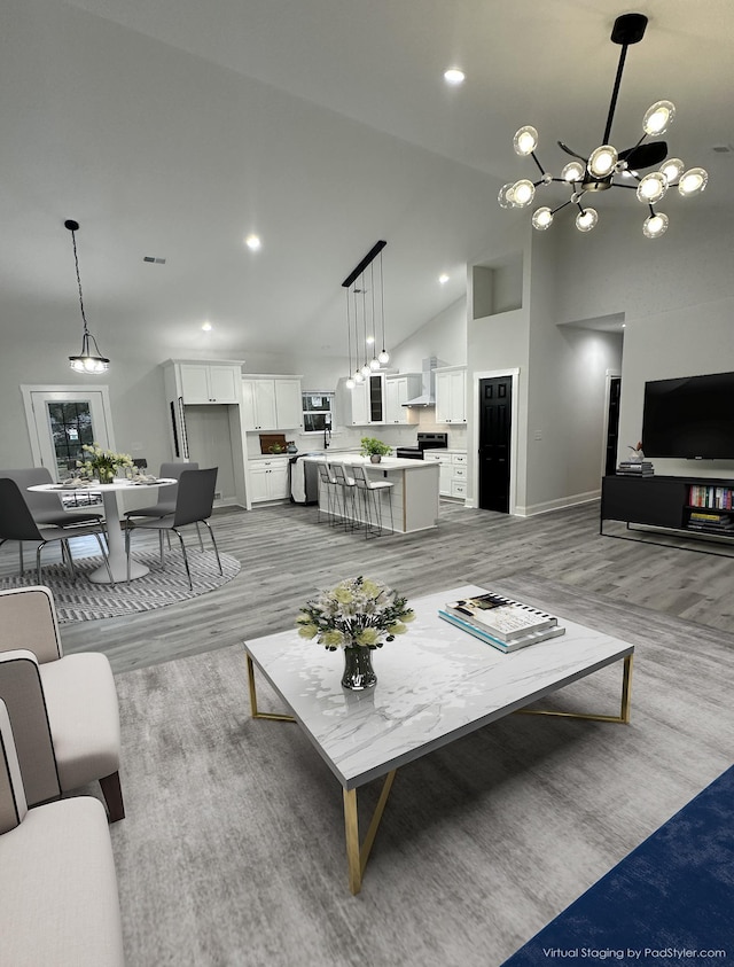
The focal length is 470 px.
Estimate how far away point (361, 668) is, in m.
1.740
